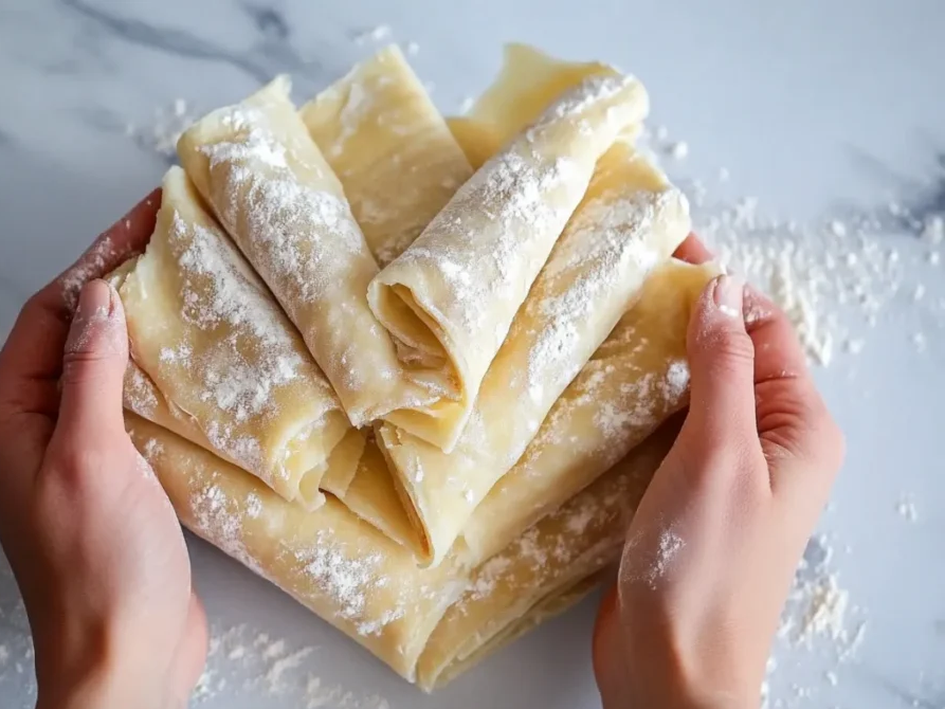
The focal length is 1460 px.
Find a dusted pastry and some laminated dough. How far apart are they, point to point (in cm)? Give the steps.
Dusted pastry: at (546, 341), depth ≈ 52.6 cm
Laminated dough: at (386, 570), depth ≈ 53.9 cm
Offset across the image ≈ 10.3 cm
Depth offset = 53.9 − 52.6 = 1.3 cm
Distance = √(offset across the image² + depth offset²) = √(10.3² + 1.3²) = 10.4 cm
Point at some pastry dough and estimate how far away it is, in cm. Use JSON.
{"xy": [449, 355], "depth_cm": 49.8}
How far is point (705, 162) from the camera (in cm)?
64.2
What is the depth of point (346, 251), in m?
0.530
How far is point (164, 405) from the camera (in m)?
0.538
